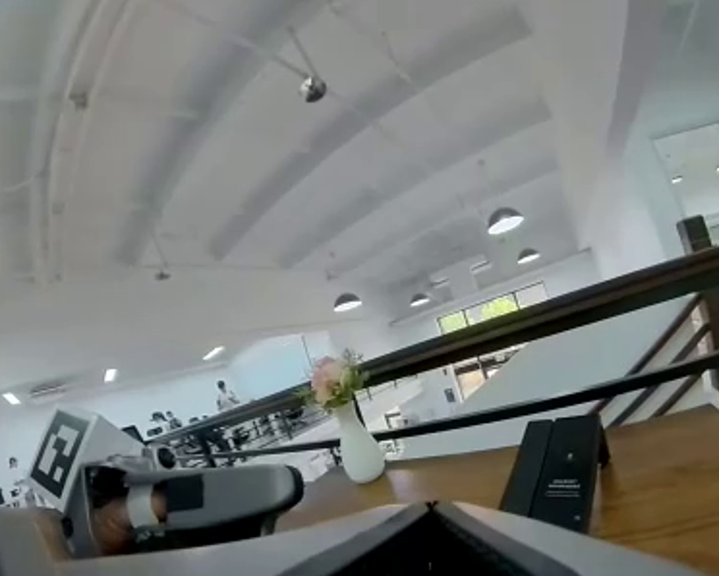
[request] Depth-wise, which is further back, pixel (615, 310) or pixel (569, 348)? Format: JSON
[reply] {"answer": "pixel (569, 348)"}
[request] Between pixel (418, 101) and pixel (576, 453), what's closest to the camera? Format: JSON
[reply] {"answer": "pixel (576, 453)"}
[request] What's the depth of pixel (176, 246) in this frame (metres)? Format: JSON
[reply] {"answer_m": 5.35}
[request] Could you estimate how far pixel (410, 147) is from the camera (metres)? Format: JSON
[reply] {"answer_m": 4.53}
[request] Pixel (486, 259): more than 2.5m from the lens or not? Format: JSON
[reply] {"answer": true}
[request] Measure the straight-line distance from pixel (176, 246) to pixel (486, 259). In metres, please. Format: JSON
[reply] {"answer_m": 6.13}
